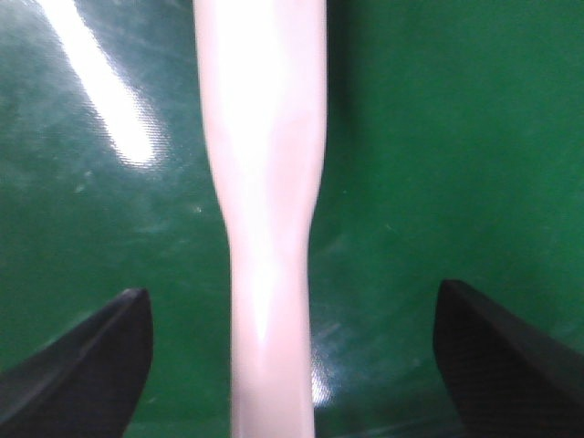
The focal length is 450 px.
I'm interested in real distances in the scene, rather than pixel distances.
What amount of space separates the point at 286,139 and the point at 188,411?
145 mm

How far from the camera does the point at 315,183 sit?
0.489 feet

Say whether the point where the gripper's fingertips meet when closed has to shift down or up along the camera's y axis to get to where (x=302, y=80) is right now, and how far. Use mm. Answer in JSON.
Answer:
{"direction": "up", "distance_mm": 69}

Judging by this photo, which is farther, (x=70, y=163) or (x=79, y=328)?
(x=70, y=163)

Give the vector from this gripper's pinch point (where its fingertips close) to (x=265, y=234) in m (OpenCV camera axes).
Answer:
(-0.008, -0.020, 0.023)

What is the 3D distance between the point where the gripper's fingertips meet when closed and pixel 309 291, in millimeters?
89

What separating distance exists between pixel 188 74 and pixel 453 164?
0.126 m

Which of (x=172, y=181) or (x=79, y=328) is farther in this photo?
(x=172, y=181)

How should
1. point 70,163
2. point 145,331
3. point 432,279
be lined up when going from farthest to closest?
1. point 432,279
2. point 70,163
3. point 145,331

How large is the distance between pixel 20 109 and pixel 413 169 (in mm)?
173

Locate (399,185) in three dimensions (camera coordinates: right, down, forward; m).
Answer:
(0.050, -0.008, 0.208)

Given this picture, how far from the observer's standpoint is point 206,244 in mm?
204

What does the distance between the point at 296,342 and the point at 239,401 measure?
2.5 cm

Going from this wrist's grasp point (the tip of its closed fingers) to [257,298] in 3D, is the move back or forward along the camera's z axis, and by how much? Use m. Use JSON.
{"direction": "forward", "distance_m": 0.023}

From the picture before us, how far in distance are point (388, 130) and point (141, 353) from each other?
142mm

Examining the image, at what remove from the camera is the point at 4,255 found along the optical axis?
0.197m

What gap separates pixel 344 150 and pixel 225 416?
0.137 meters

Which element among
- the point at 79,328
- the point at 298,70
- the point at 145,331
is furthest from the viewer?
the point at 298,70

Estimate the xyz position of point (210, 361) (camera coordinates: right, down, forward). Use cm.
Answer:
(-3.8, 7.4, 21.1)

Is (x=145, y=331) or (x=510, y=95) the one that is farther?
(x=510, y=95)

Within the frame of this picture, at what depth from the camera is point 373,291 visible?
0.212 meters

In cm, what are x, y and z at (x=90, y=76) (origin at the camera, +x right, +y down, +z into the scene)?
(-8.5, -5.4, 19.0)

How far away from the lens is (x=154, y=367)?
20.9 cm

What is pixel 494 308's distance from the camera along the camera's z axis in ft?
0.328

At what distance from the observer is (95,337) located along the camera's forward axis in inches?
3.49

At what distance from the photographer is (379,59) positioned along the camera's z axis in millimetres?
201

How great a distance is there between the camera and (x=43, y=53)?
188 millimetres
